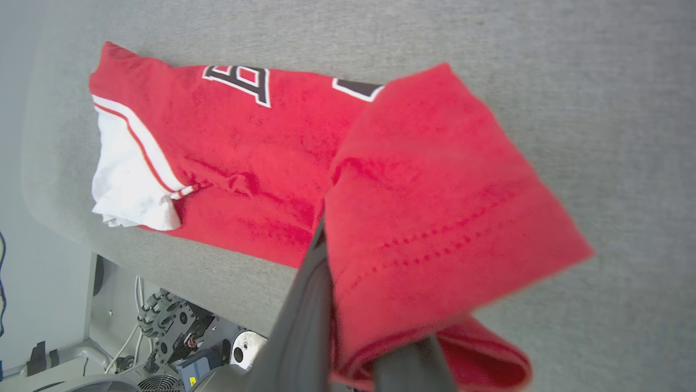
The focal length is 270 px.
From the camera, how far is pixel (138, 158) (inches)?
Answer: ~9.0 in
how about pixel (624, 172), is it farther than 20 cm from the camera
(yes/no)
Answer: No
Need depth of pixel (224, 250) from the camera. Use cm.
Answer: ~21.6 cm
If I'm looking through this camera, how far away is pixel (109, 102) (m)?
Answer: ~0.242 m
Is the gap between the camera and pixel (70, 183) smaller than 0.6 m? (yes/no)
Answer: Yes
